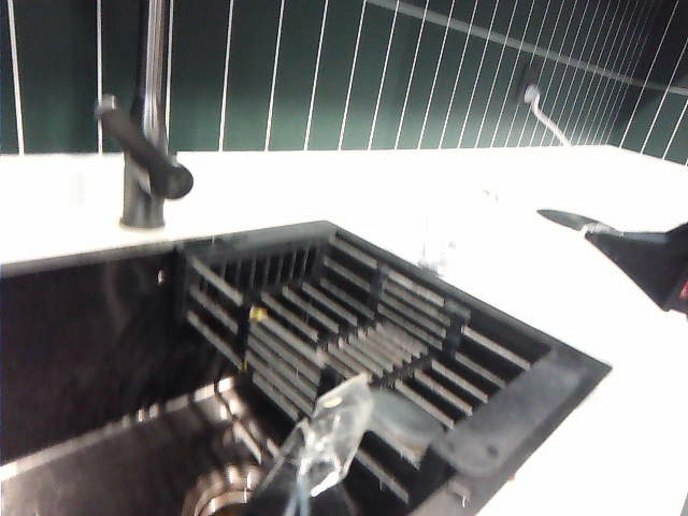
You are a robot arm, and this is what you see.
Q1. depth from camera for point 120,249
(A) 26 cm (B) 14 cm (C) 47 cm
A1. (C)

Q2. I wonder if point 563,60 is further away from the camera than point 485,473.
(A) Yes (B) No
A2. (A)

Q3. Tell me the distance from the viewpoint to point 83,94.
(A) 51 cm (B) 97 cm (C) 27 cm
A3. (A)

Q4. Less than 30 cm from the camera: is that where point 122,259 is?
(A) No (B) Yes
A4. (A)

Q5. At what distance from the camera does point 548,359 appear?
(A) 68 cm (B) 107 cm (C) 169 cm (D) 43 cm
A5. (D)

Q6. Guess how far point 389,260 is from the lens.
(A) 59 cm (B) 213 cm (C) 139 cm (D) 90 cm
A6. (A)

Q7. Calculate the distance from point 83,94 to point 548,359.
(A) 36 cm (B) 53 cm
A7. (B)

